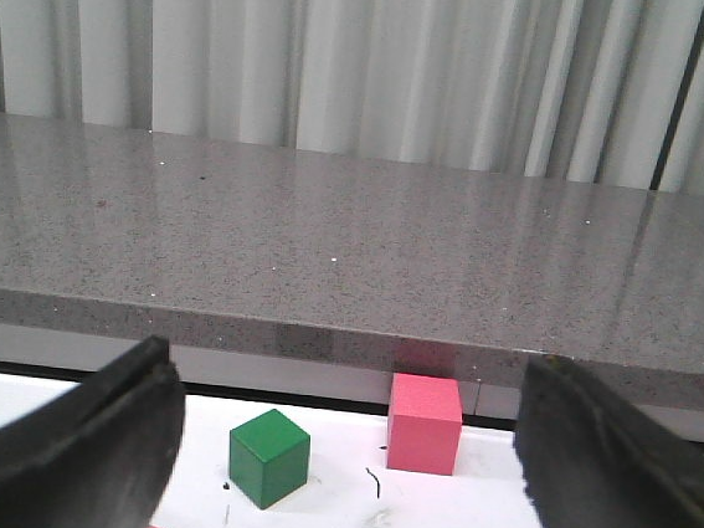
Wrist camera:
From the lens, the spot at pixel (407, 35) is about 42.0in away.
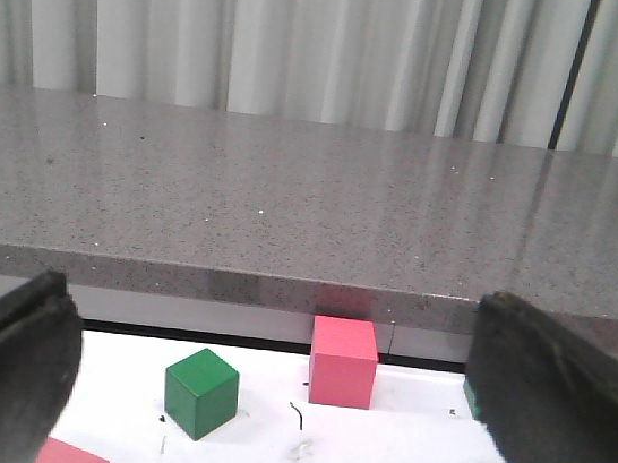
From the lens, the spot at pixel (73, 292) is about 23.4in away.
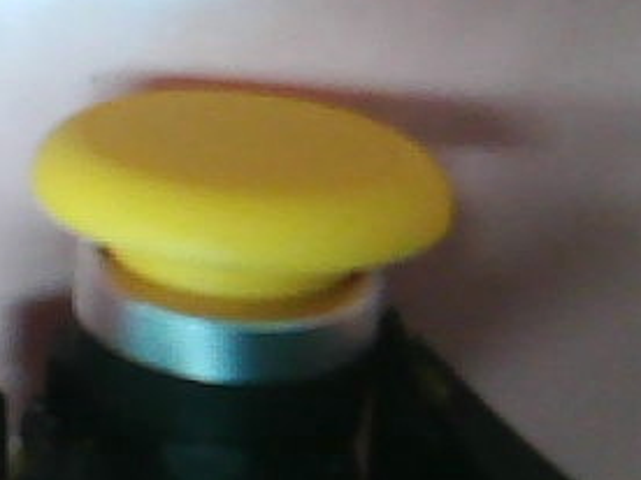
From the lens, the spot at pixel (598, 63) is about 5.1in away.
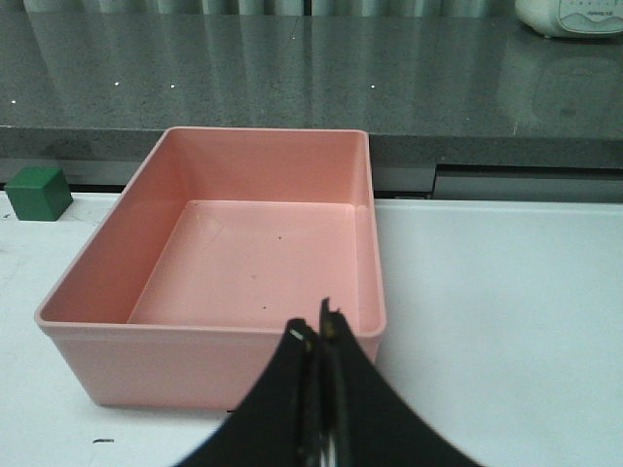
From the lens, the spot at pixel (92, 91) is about 27.7in away.
